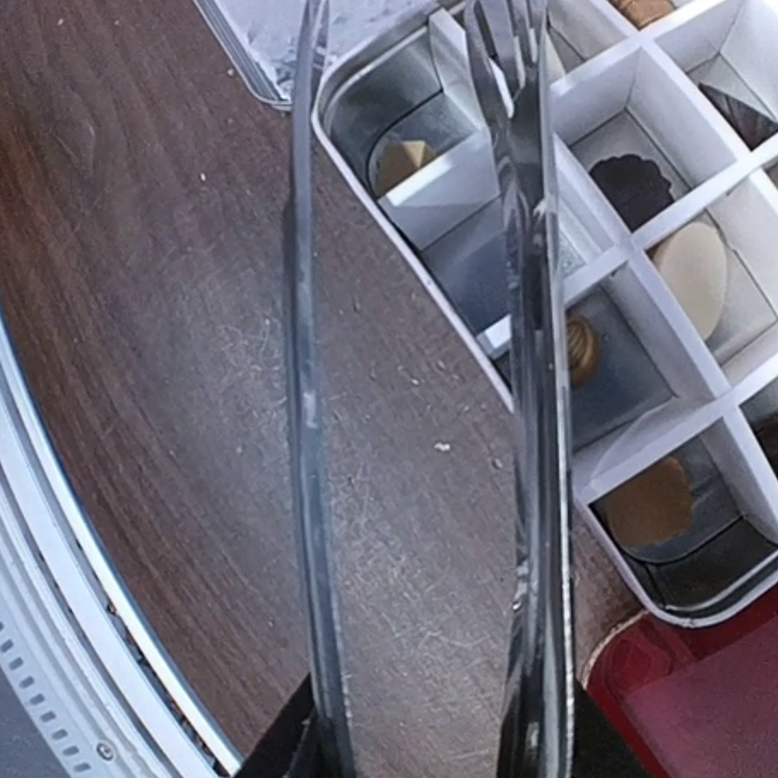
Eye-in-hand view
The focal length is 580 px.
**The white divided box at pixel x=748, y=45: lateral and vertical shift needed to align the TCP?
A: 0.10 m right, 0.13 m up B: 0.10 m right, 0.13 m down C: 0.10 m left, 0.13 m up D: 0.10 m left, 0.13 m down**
A

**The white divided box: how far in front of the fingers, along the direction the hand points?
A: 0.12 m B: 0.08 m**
A

